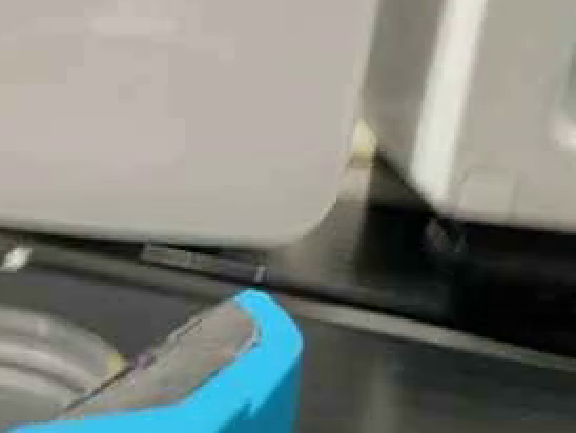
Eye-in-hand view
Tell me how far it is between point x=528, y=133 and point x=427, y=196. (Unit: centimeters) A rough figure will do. 4 centimeters or so.
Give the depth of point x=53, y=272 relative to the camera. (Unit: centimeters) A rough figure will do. The depth is 37 centimeters.
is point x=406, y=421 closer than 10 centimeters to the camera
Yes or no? No
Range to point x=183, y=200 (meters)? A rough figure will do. Depth: 0.39 meters.
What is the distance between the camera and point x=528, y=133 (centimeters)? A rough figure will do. 36 centimeters or so.
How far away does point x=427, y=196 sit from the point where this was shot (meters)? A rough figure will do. Approximately 0.37 meters.
